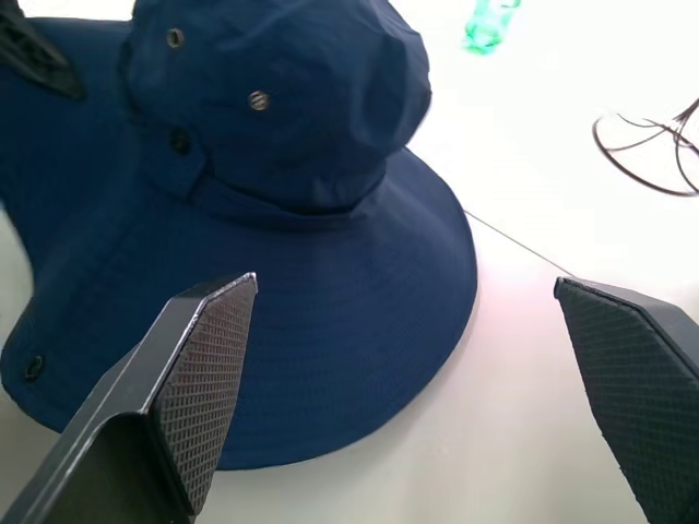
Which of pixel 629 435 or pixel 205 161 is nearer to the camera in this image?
pixel 629 435

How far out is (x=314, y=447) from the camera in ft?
0.563

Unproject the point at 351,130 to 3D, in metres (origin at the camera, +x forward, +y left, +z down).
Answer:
(0.148, -0.003, -0.045)

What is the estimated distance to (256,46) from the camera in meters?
0.130

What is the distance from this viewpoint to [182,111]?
0.146 m

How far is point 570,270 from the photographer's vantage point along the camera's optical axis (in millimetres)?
294

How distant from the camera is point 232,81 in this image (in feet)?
0.445

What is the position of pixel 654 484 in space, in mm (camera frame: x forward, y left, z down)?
(67, -49, 35)

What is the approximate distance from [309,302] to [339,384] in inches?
1.44

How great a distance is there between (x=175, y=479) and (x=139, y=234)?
0.127m

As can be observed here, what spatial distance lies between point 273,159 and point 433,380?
0.130m

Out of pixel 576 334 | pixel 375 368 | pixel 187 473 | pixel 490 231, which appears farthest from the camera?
pixel 490 231

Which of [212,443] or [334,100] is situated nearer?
[212,443]

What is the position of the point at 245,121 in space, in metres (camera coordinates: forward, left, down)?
(0.144, 0.033, -0.047)

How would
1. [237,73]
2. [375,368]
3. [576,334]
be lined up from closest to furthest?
[576,334], [237,73], [375,368]

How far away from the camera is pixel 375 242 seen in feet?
0.681

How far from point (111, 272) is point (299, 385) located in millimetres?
85

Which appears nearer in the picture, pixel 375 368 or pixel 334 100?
pixel 334 100

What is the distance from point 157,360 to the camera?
62 millimetres

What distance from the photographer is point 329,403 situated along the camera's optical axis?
0.582 feet

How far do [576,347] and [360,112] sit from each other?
0.100 meters

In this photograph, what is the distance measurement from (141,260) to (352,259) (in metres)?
0.088

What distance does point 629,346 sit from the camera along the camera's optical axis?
7.4 centimetres
